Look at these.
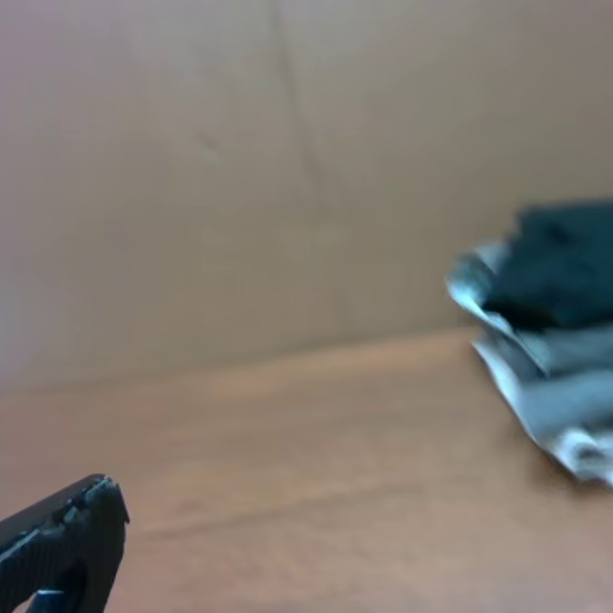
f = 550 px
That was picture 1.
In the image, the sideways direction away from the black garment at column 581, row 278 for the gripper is left.
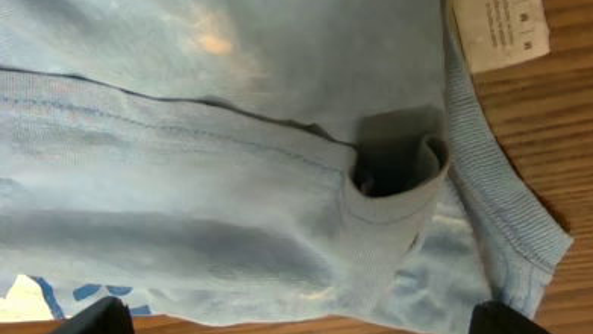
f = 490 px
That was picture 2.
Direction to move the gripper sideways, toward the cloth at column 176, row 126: left.
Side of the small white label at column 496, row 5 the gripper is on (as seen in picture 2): left
